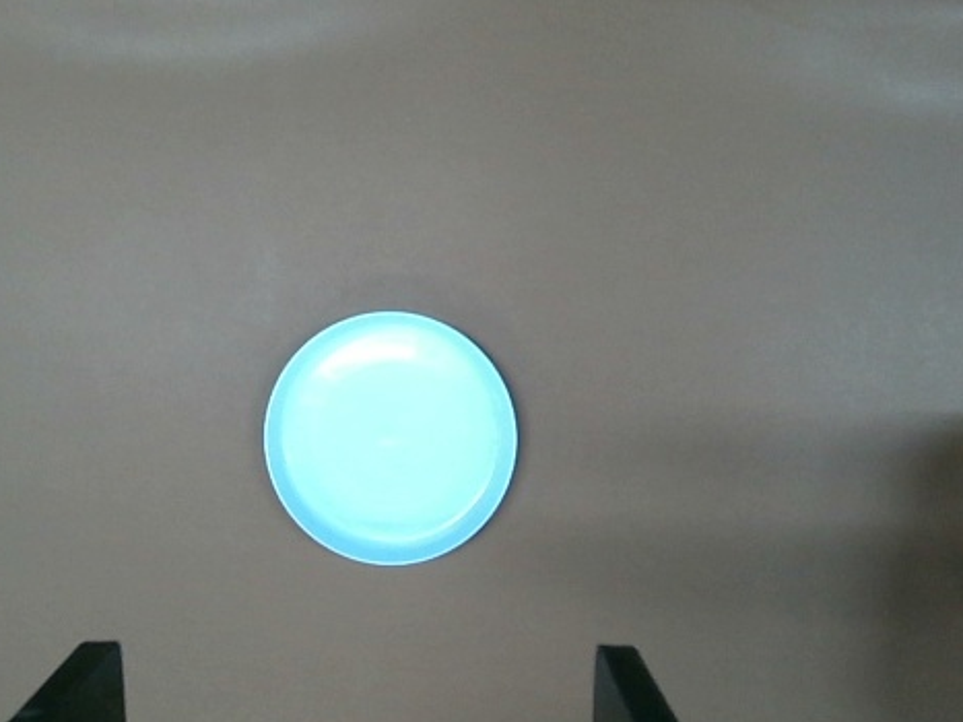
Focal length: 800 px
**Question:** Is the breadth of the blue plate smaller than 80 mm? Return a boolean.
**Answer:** False

